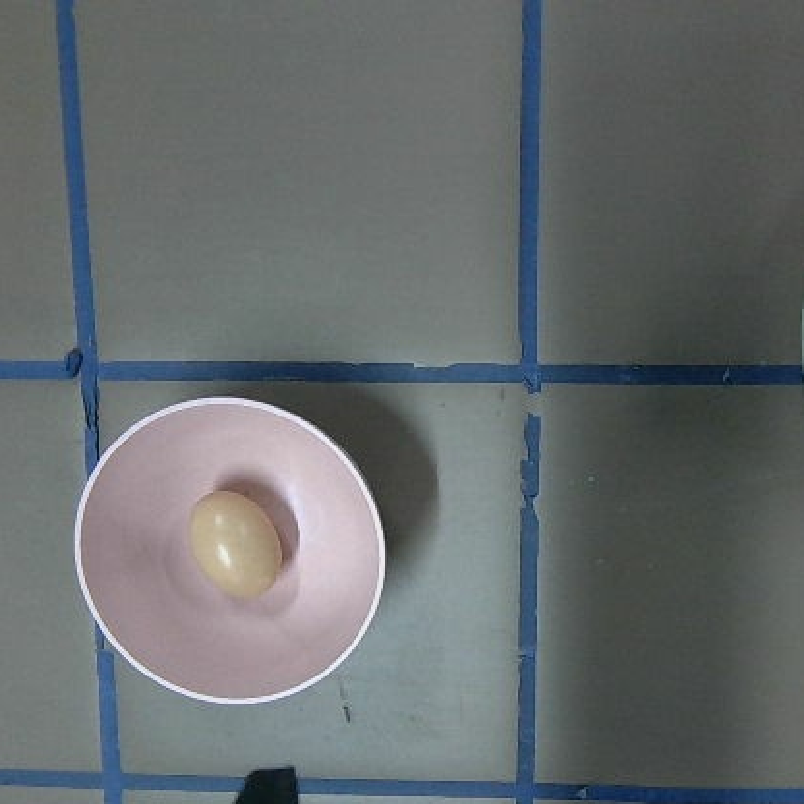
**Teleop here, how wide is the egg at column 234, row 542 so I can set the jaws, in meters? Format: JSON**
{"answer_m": 0.06}

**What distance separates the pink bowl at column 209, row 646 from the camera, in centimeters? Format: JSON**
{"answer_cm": 46}

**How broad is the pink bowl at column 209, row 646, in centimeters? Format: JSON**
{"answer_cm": 15}

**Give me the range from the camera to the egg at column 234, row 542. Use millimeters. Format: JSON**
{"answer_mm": 456}

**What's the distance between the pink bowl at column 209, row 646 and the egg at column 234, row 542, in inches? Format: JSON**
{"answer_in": 2}

